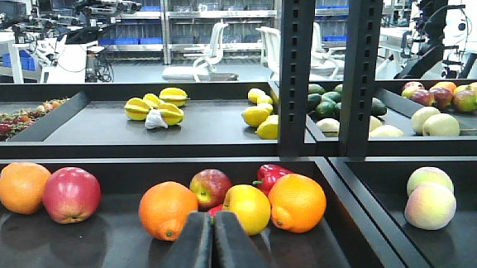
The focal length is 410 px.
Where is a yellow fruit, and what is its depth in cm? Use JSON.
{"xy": [135, 107], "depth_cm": 132.1}
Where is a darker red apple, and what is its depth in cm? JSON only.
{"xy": [72, 192], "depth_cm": 68.5}
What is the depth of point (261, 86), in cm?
154.3
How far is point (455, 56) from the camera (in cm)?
225.0
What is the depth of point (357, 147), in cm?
82.5
